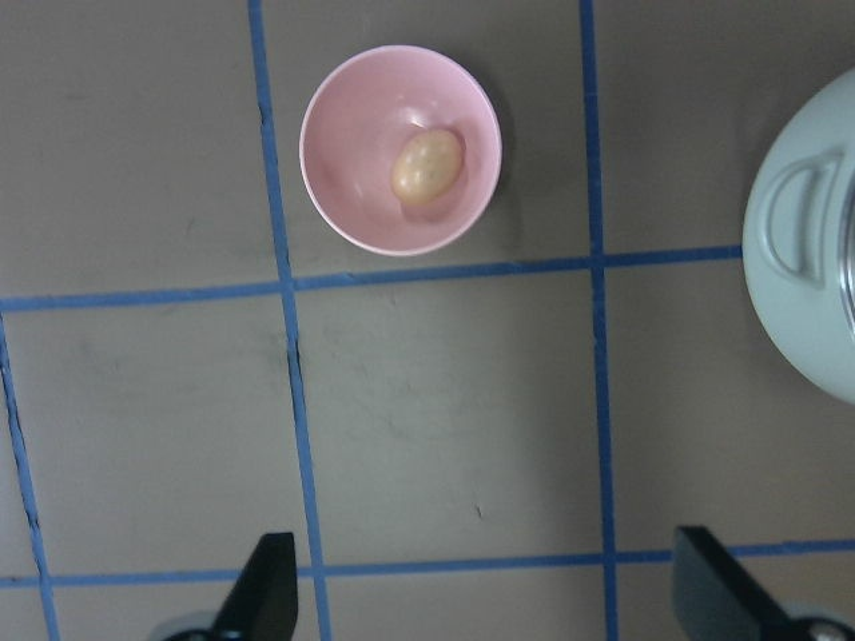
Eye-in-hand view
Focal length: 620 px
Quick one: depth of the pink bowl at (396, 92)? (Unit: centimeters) 43.4 cm
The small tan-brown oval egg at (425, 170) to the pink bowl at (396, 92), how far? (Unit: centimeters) 6.1 cm
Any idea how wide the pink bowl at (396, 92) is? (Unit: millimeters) 134 mm
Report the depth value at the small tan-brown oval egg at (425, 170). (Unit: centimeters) 42.3 cm
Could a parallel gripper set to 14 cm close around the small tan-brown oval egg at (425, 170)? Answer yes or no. Yes
